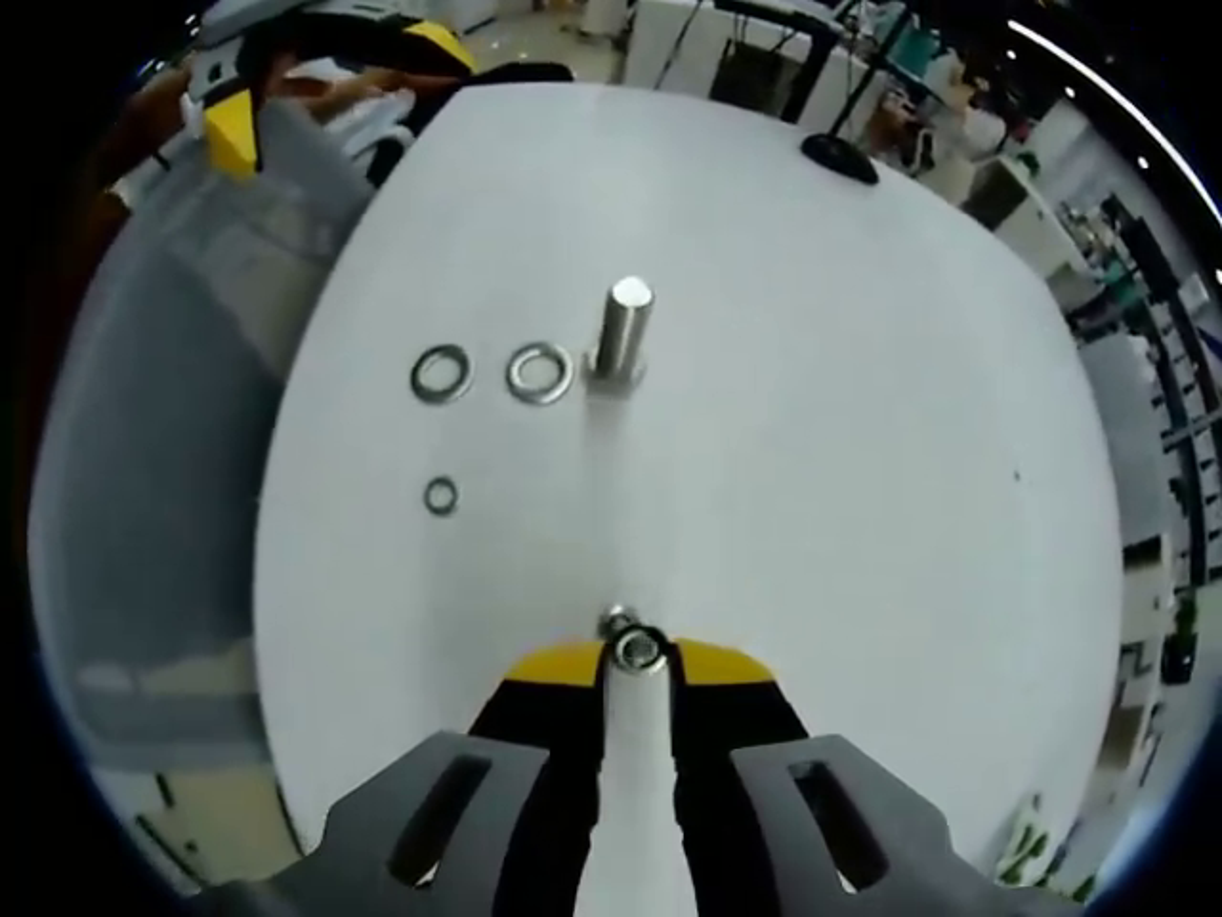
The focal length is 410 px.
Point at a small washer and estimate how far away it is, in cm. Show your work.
Location: (537, 352)
Opposite edges: (506, 373), (573, 373)
Size in the image = 573 - 506 = 67 px
Physical size ≈ 3.6 cm
Depth = focal length × physical size / size in the image = 410 × 3.6 / 67 = 22.0 cm
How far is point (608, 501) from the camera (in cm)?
19.3
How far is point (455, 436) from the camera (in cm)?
19.1
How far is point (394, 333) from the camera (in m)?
0.203
